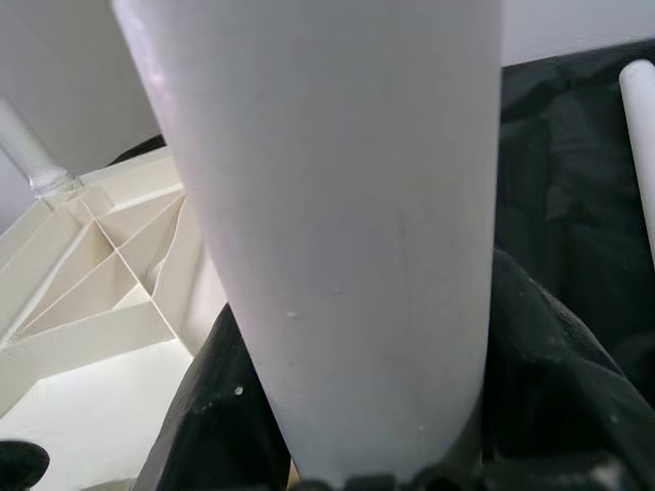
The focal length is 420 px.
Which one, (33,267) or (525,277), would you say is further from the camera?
(33,267)

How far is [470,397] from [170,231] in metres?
0.315

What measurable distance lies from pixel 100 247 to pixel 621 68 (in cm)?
48.7

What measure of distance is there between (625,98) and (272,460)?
0.416 m

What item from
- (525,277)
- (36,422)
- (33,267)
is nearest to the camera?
(525,277)

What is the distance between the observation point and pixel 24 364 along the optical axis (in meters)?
0.234

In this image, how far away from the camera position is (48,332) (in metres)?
0.240

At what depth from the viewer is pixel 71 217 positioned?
1.301 feet

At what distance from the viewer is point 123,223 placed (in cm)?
36.0

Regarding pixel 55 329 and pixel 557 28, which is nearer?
pixel 55 329

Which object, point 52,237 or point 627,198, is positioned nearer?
point 627,198

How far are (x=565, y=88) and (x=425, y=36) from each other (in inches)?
16.90

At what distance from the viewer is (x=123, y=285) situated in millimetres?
287

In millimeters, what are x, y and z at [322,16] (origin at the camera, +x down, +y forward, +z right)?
(-23, 43, -1)

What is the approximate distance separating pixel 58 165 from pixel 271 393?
50.9 cm

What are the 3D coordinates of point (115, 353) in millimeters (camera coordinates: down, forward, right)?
(67, 239, -126)

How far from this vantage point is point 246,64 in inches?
1.79

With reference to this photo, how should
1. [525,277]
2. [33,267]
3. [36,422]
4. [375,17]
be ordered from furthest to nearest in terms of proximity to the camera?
1. [33,267]
2. [36,422]
3. [525,277]
4. [375,17]

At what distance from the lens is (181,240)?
0.310 meters

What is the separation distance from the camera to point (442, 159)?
0.174 feet

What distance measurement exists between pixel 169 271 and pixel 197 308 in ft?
0.141

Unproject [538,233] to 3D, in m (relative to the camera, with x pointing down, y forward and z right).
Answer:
(-0.003, 0.245, 0.123)

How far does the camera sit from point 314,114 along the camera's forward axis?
0.047 metres
